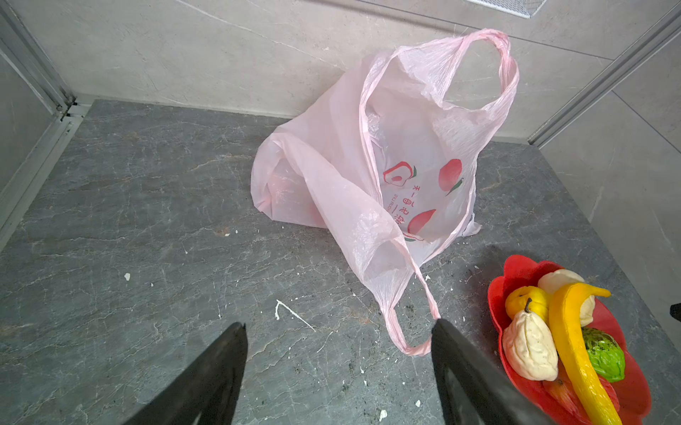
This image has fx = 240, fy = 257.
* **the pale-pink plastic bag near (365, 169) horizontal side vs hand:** right
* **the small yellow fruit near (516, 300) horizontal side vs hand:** right
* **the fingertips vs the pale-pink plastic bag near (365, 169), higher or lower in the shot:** lower
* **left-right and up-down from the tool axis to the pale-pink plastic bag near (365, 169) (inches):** right 1.5, down 0.9
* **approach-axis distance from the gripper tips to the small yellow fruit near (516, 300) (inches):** 8.7
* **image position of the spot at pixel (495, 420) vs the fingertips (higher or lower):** lower
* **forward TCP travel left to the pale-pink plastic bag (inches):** 10.1
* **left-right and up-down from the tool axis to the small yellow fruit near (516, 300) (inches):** right 11.7, down 9.0
